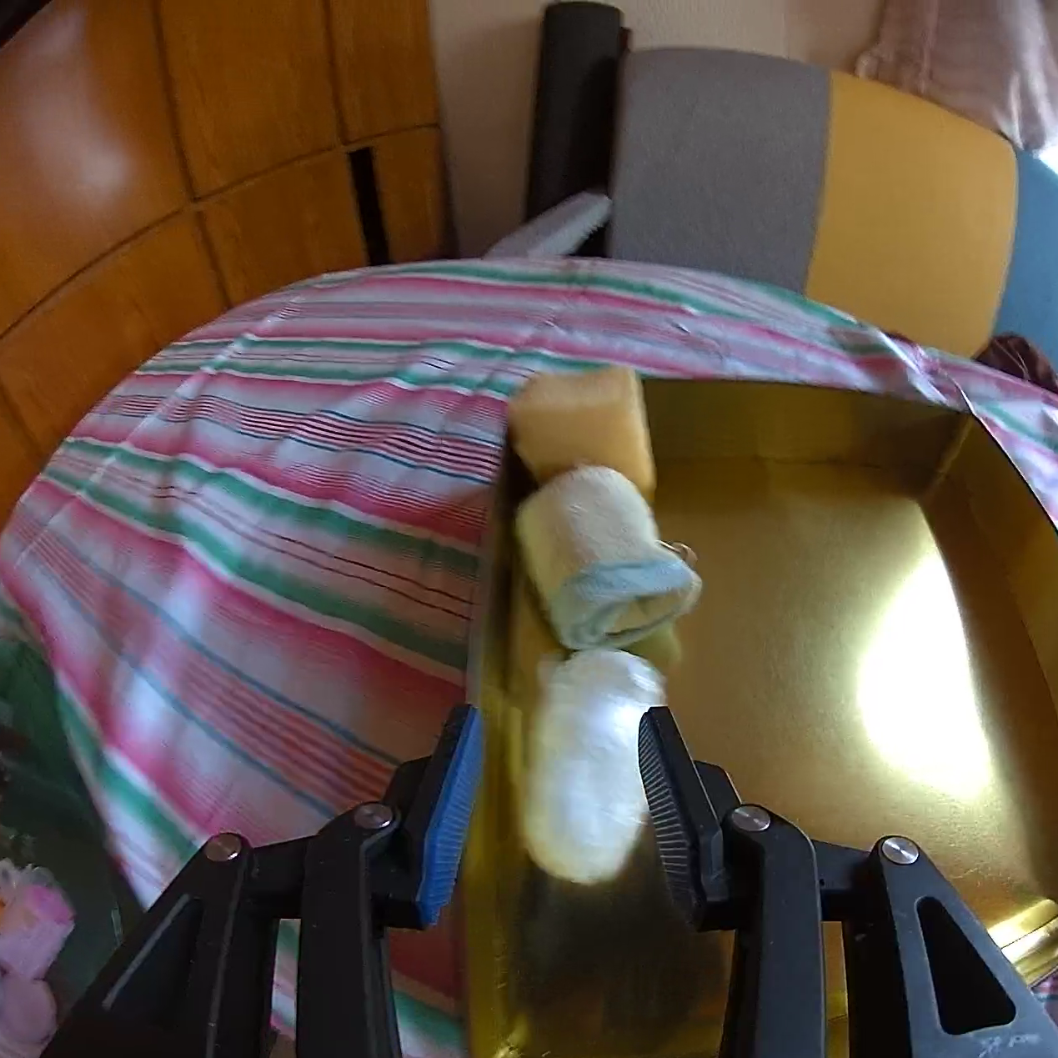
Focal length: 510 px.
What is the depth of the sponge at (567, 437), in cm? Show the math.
Physical span ~ 6.0 cm
Edge pixels: (511, 442), (648, 431)
Span in pixels = sqrt((648 - 511)**2 + (442 - 431)**2) = 137 px
Depth = focal length * physical span / span in pixels = 510 * 6.0 / 137 = 22.3 cm
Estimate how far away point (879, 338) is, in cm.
34.2
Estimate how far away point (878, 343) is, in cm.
33.9
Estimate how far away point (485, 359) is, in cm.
34.6
